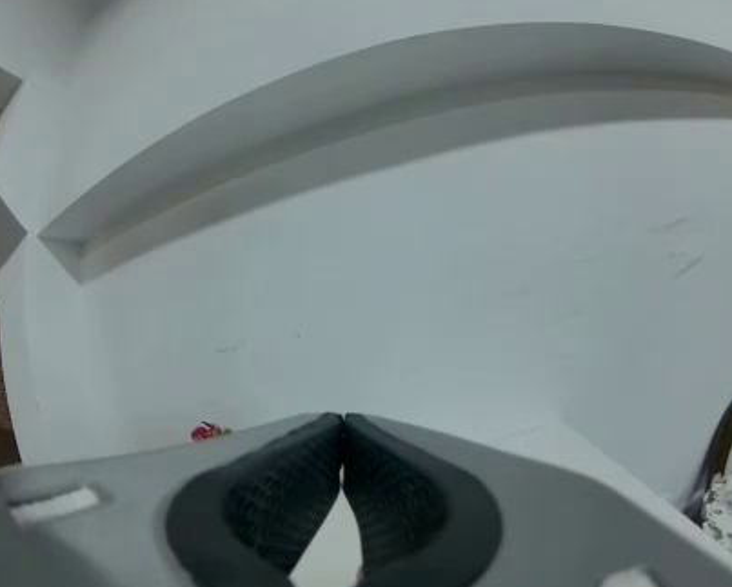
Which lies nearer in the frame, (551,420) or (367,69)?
(367,69)

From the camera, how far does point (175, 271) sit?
579mm

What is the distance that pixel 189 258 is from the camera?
1.883ft

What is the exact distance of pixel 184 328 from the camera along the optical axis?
1.871ft

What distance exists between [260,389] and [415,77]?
718 mm

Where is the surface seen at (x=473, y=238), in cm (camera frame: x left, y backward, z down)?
(-20.2, -49.6, -10.1)

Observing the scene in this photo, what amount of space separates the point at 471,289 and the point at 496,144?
0.30 m

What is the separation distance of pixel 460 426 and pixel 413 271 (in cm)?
30.7

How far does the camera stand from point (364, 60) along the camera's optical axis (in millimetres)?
391

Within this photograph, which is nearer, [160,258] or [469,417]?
[469,417]

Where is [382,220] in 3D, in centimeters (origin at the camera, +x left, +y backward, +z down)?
(-3.3, -51.9, -14.0)

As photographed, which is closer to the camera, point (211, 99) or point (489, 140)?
point (211, 99)

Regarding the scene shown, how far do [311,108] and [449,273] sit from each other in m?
0.43

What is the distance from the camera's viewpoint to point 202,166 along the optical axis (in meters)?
0.55

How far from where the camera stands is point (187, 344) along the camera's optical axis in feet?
1.86

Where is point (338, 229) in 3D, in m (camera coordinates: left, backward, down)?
(0.053, -0.530, -0.126)

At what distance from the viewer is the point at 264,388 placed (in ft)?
1.77

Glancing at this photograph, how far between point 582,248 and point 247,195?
71.0 cm

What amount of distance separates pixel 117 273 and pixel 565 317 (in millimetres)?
1108

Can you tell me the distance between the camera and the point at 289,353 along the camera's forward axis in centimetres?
53.4

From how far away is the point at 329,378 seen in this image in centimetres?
52.2
